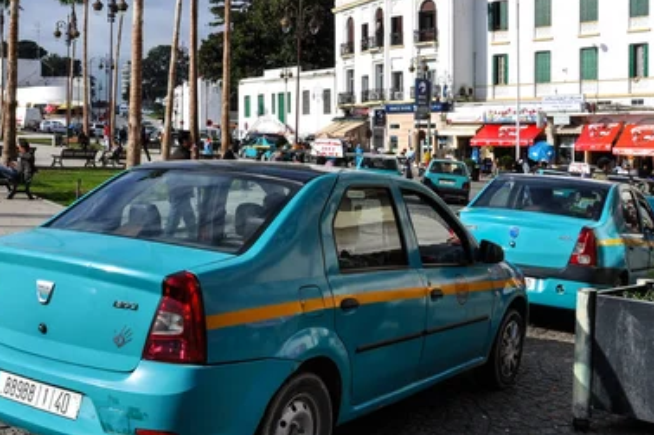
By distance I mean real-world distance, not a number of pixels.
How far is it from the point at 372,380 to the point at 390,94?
5161cm

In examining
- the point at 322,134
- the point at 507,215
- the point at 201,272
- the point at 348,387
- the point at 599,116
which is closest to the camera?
the point at 201,272

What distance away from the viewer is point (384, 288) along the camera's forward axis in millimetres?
4755

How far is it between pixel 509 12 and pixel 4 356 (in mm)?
49736

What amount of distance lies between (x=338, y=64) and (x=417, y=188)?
5611 centimetres

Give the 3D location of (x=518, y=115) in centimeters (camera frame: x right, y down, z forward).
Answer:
(956, -512, 4405)

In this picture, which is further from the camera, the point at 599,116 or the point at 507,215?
the point at 599,116

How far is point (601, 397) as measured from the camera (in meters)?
5.55

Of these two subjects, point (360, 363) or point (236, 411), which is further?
point (360, 363)

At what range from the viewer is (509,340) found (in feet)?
21.2

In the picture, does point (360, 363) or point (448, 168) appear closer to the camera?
point (360, 363)

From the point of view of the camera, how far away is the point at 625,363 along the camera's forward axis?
5.46m

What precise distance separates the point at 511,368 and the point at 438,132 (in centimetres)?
4599

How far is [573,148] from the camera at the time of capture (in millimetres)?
44950

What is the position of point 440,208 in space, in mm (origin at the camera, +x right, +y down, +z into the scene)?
(743, -59, 5796)

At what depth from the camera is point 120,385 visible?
3719 mm

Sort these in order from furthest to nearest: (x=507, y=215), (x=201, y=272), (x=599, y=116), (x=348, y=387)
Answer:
(x=599, y=116), (x=507, y=215), (x=348, y=387), (x=201, y=272)

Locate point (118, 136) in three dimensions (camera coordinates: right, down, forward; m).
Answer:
(-16.27, -6.34, 67.92)

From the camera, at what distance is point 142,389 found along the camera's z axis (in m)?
3.67

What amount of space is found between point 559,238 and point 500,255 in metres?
2.73

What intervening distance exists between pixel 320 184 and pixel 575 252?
14.8 feet

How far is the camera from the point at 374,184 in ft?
16.6

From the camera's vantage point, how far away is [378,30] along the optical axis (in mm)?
55942
